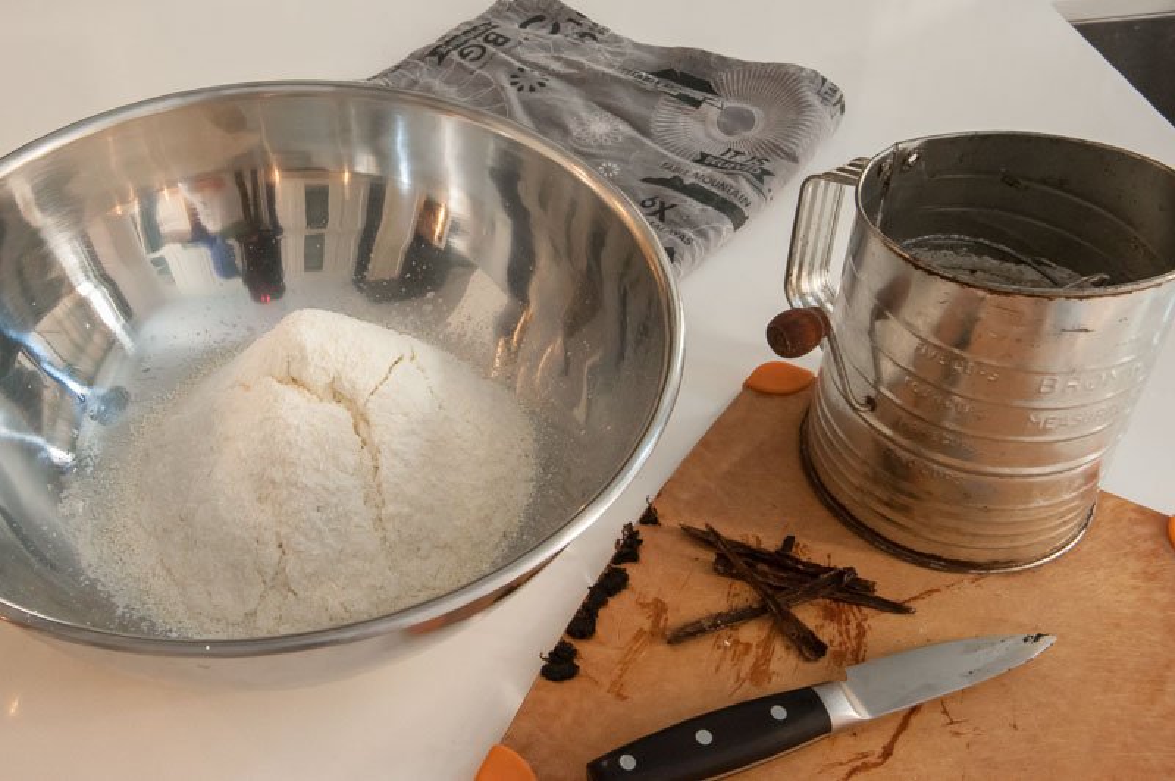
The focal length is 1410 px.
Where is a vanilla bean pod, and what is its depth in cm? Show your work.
Position in the image: (801, 580)
Edge pixels: (714, 564), (914, 611)
Apparent size = √((914 − 714)² + (611 − 564)²) = 205 px
Actual size ≈ 7.1 cm
Distance from the camera = focal length × actual size ÷ apparent size = 1410 × 7.1 ÷ 205 = 48.8 cm
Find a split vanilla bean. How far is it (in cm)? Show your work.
Position in the image: (780, 589)
Edge pixels: (716, 571), (912, 609)
Apparent size = √((912 − 716)² + (609 − 571)²) = 200 px
Actual size ≈ 6.9 cm
Distance from the camera = focal length × actual size ÷ apparent size = 1410 × 6.9 ÷ 200 = 48.6 cm
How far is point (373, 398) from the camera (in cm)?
49.5
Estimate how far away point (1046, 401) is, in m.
0.450
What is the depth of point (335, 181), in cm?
58.7
